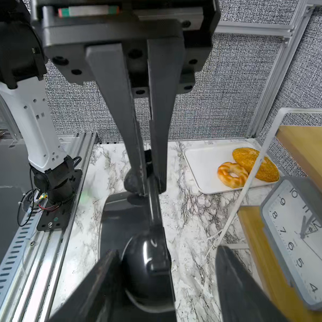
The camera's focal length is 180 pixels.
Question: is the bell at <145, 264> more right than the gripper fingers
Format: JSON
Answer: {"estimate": false}

